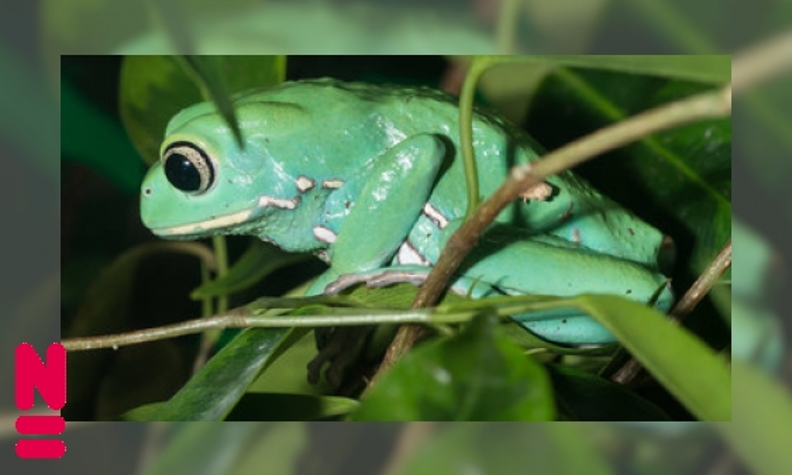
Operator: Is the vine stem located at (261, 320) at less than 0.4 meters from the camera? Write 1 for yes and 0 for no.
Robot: 1
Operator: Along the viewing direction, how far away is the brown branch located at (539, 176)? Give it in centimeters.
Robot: 18.2 centimeters.
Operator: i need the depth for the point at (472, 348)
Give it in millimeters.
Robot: 183 millimeters.
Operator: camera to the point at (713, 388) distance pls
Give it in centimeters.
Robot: 18.1 centimeters.
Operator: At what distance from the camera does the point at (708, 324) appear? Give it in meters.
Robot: 0.234 meters.
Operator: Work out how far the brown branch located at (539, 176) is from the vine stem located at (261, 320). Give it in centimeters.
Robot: 5.4 centimeters.
